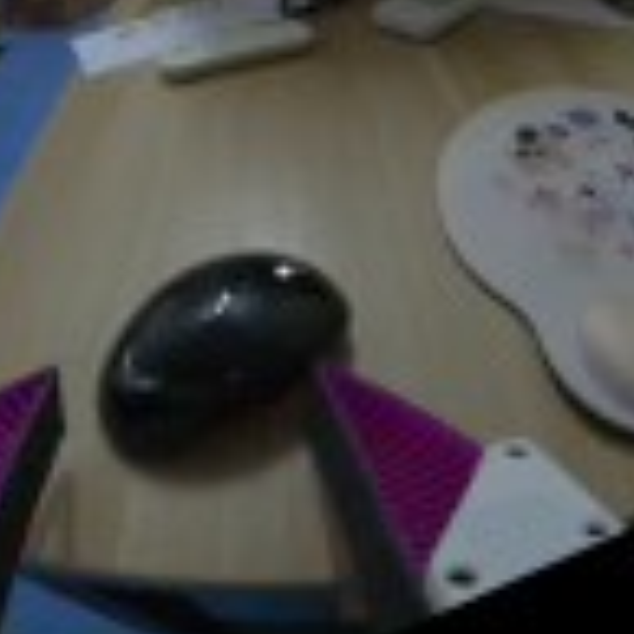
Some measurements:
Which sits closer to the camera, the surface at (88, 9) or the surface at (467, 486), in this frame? The surface at (467, 486)
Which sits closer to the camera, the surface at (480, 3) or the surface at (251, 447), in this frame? The surface at (251, 447)
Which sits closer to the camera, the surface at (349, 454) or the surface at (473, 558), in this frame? The surface at (473, 558)
